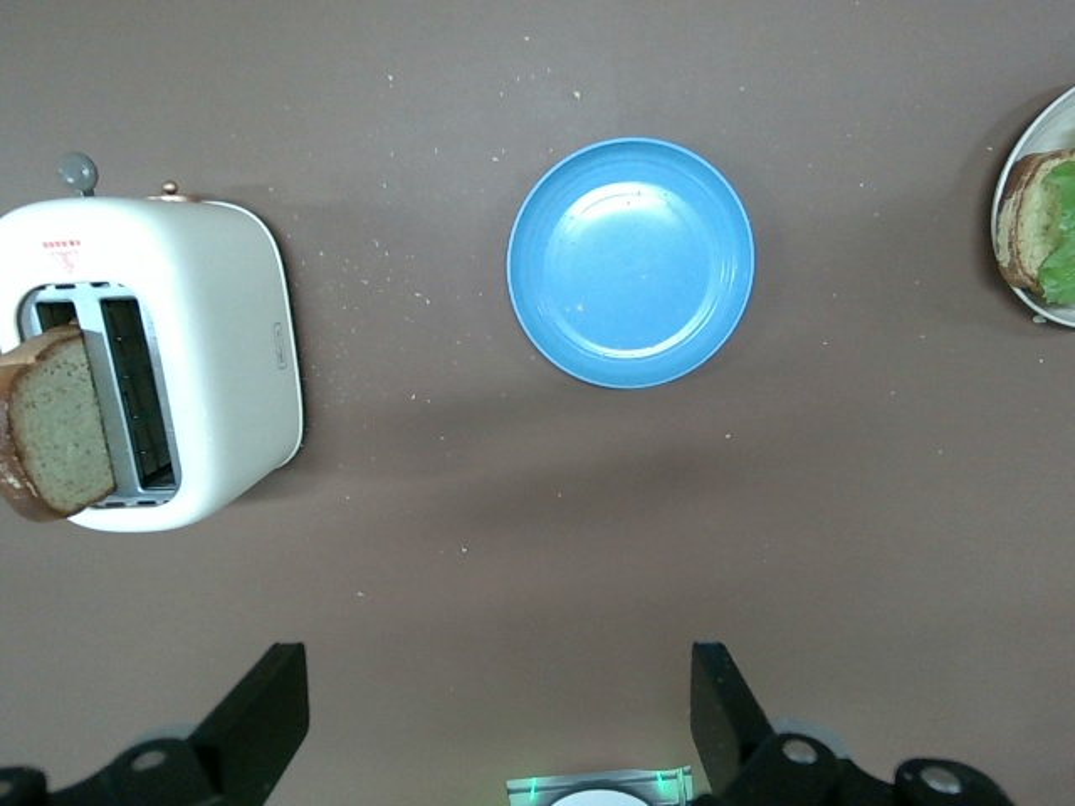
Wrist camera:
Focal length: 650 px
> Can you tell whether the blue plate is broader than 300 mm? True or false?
false
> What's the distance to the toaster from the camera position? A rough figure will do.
approximately 403 mm
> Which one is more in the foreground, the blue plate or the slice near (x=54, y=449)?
the slice
